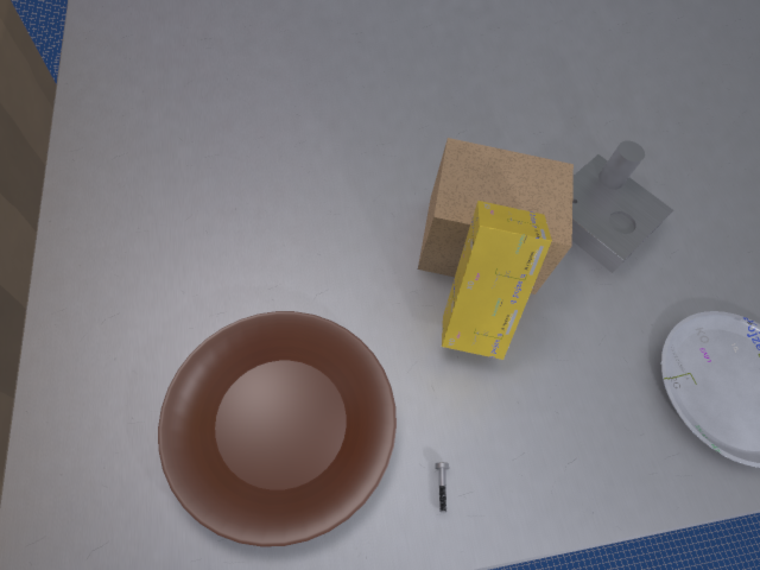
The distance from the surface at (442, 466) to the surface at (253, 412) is 16.0cm.
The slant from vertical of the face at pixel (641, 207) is 90 deg.
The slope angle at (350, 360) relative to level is 21 deg.
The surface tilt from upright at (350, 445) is 67 deg.
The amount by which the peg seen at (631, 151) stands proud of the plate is 4.3cm.
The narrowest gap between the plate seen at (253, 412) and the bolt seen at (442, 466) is 3.8cm.
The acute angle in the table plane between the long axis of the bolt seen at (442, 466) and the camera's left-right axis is 88 deg.
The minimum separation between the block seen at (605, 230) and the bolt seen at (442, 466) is 26.4cm.
